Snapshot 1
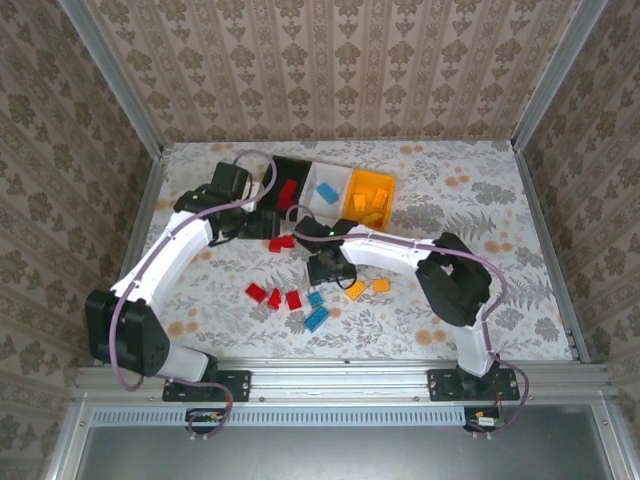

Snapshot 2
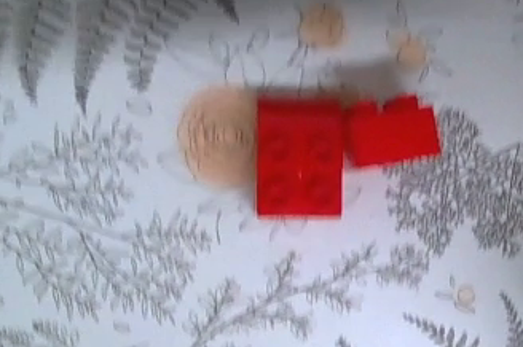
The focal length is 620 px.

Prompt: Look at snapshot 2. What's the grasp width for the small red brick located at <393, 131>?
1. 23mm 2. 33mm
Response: 2

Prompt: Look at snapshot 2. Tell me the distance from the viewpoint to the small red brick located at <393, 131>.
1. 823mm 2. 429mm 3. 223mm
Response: 3

